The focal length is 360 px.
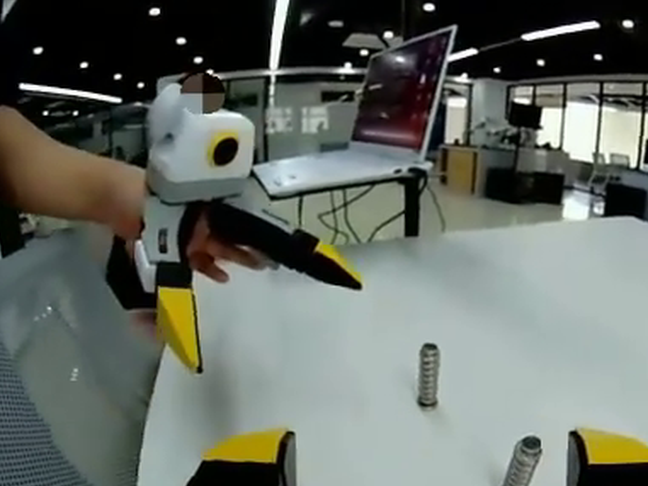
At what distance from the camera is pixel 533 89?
4.991m

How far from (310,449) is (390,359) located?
0.129m

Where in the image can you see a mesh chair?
(12, 437)

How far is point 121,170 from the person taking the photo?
26.4 centimetres

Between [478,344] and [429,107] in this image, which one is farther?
[429,107]

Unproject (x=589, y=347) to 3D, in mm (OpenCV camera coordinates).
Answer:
(268, 106, 285)

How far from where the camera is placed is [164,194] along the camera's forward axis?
0.787ft

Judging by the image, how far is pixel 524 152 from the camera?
457.9 centimetres

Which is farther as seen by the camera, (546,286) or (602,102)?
(602,102)

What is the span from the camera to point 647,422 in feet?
0.561

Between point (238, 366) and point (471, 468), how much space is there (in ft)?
0.772

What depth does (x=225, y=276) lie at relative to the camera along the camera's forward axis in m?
0.328

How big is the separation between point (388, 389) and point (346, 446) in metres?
0.071

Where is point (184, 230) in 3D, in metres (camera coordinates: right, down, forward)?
(-0.106, -0.011, 0.258)

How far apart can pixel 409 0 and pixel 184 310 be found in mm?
747

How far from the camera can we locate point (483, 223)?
3.638 m

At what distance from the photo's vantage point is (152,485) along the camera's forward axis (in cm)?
19.7

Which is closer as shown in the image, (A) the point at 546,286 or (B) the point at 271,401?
(B) the point at 271,401
